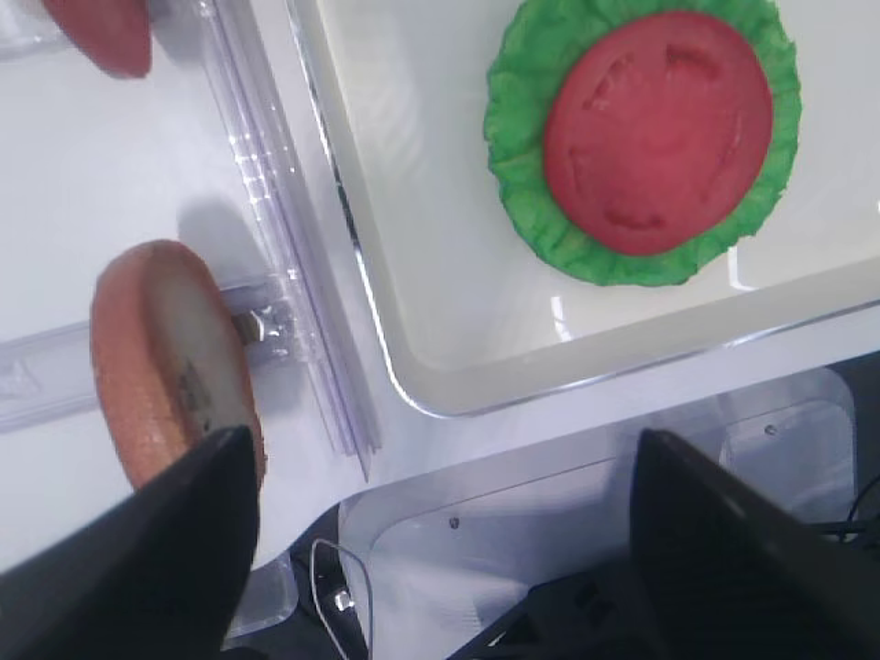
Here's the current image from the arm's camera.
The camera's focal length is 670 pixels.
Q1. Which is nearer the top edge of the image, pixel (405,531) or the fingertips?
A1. the fingertips

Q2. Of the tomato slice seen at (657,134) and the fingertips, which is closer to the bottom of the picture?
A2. the fingertips

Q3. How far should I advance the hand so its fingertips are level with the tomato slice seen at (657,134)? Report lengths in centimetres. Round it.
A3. approx. 14 centimeters

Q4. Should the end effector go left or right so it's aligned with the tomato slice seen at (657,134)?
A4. right

